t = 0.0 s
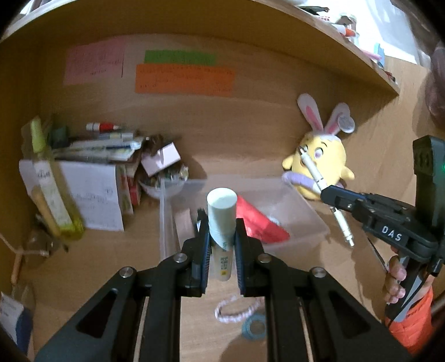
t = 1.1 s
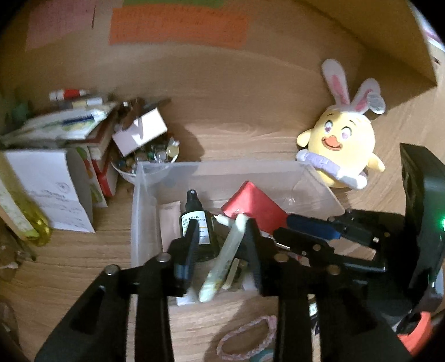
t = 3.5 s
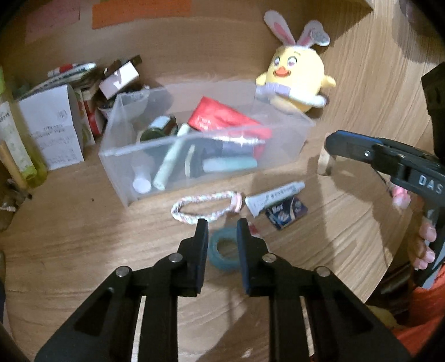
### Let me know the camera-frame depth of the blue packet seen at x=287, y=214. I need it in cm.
18.7

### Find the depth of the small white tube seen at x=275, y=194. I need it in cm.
19.9

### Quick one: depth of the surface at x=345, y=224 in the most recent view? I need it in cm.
18.8

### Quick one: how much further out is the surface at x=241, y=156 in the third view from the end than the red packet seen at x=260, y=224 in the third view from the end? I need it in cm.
15.4

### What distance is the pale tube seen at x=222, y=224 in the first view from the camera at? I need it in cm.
9.5

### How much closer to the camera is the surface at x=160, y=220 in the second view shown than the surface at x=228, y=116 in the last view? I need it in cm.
4.3

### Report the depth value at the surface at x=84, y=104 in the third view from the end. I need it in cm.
26.2

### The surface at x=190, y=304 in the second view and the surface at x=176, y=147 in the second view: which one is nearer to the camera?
surface at x=190, y=304 in the second view

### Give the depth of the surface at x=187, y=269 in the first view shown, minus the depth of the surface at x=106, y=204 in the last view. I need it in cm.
-10.6

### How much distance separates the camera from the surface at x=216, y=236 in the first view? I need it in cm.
10.1

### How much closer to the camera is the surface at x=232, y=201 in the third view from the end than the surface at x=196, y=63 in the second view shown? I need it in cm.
13.6

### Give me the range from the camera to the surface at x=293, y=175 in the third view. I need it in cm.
24.3

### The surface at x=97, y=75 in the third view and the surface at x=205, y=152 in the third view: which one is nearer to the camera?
surface at x=205, y=152 in the third view

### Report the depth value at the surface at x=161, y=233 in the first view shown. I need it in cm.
20.1

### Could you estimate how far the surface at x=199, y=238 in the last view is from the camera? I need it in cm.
9.7

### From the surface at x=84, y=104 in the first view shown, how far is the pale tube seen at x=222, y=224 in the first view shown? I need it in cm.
38.3

